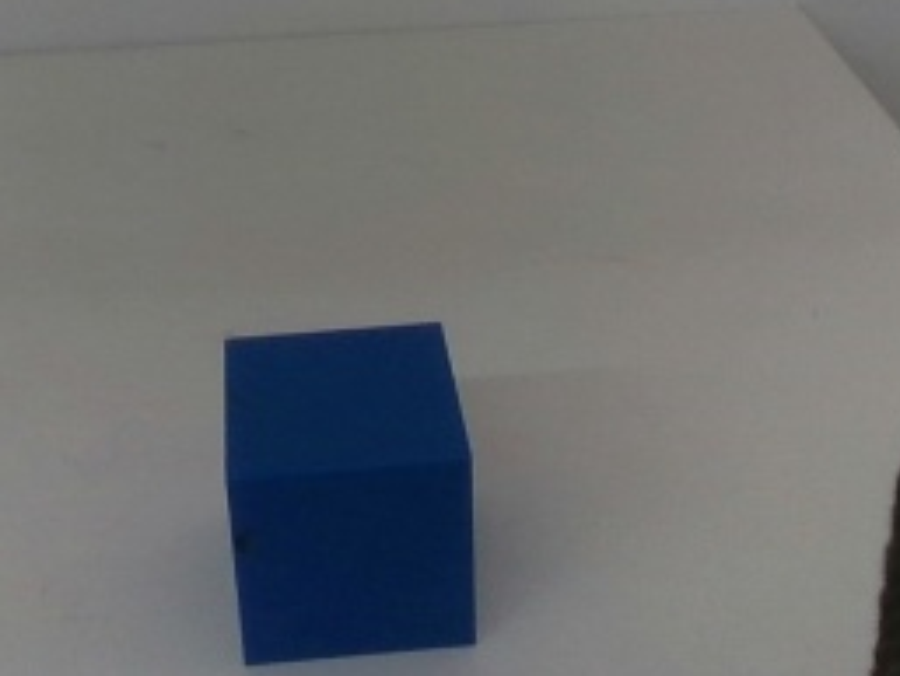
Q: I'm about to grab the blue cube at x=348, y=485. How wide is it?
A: 4.9 centimeters
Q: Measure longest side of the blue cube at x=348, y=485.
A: 6.9 centimeters
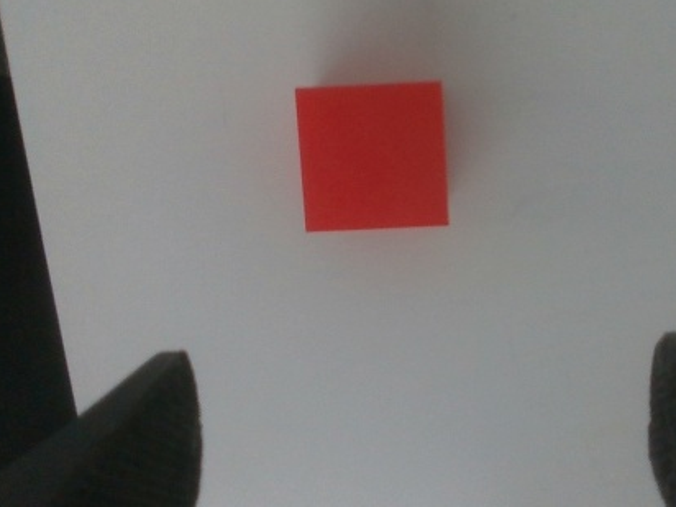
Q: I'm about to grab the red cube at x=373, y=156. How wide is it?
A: 4.8 centimeters
